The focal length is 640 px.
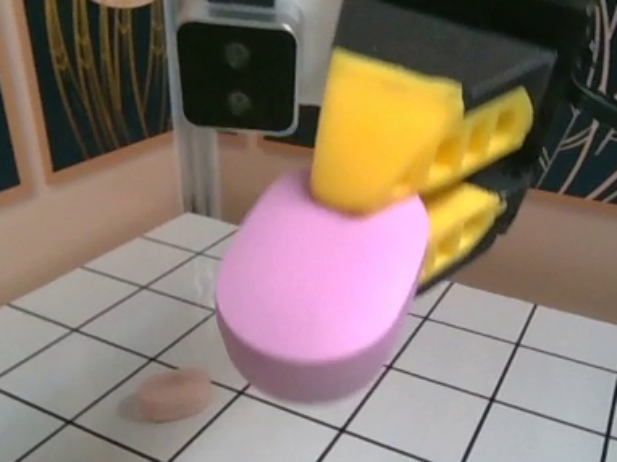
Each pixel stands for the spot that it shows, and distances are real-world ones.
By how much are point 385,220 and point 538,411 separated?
1.526 feet

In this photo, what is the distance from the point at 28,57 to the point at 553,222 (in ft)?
1.963

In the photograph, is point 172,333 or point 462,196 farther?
point 172,333

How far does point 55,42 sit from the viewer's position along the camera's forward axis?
2.332 ft

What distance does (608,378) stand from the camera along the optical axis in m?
0.579

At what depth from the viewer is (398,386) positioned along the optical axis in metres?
0.569

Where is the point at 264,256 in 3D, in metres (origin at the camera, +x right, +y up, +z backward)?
(-0.009, -0.005, -0.136)

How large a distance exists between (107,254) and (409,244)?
72.1 centimetres

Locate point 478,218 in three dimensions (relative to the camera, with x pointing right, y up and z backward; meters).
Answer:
(0.050, 0.003, -0.185)

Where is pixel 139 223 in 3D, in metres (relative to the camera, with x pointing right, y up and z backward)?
(-0.225, 0.009, -0.880)

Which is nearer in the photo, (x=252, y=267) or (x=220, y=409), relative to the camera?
(x=252, y=267)

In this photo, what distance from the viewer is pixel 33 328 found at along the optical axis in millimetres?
653

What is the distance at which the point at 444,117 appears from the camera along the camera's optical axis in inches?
5.57

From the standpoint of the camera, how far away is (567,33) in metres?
0.171

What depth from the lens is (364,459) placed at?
486 millimetres

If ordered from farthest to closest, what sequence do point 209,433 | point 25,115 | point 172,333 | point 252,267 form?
point 25,115 > point 172,333 > point 209,433 > point 252,267

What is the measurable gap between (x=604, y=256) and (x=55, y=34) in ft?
2.144

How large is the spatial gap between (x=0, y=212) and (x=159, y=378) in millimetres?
284

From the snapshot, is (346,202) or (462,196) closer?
(346,202)

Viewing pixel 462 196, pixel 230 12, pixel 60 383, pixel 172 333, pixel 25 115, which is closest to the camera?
pixel 462 196

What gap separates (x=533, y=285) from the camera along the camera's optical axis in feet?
2.524

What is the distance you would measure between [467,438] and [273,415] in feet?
0.533

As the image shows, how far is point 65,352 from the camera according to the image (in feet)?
2.020
